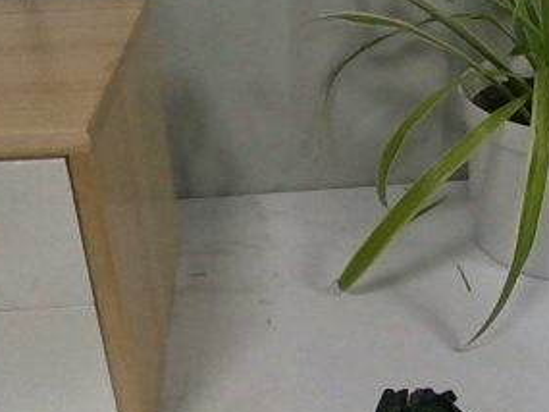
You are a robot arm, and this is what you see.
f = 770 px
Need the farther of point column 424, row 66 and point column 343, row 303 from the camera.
point column 424, row 66
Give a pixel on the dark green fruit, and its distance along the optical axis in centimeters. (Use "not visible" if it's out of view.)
not visible
